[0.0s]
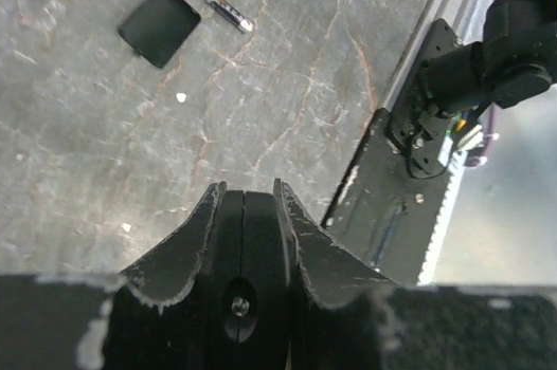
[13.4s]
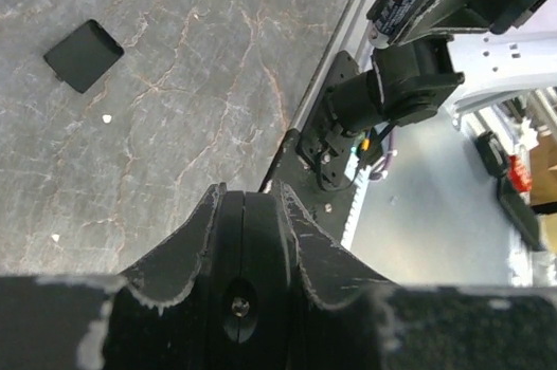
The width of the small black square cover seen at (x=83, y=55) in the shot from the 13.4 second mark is 39 millimetres.
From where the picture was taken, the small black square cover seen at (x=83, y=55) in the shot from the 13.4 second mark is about 353 millimetres away.
